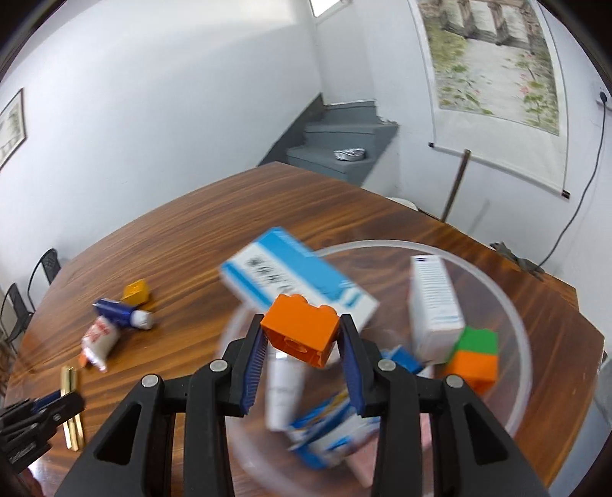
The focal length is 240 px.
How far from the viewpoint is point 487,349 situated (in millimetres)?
107

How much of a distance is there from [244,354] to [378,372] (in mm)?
49

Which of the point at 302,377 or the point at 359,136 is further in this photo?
the point at 359,136

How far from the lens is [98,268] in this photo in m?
0.423

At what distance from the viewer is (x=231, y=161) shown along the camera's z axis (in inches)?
68.62

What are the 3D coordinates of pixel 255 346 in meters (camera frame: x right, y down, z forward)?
(-0.019, 0.035, 0.091)

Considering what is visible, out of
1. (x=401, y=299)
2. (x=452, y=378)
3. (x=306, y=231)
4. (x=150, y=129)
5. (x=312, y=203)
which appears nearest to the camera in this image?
(x=452, y=378)

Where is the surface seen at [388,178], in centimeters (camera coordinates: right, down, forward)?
(54.0, -52.1, 133.8)

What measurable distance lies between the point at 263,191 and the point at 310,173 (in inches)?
5.50

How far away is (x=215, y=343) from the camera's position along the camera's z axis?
0.202 m

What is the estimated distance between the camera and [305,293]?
0.554ft

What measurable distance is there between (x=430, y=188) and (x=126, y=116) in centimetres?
218.4

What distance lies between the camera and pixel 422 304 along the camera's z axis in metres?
0.141

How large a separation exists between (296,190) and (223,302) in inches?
12.65

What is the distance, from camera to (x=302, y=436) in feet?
0.345

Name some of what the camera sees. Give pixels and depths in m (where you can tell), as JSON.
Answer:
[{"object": "blue-and-white box", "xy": [295, 279], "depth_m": 0.174}, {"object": "white carton", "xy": [436, 306], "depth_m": 0.132}, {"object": "green-and-orange brick", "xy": [474, 358], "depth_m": 0.106}, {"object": "clear bowl", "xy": [509, 307]}, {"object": "orange brick", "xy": [300, 329], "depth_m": 0.099}]

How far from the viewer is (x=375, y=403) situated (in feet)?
0.200

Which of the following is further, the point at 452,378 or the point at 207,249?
the point at 207,249
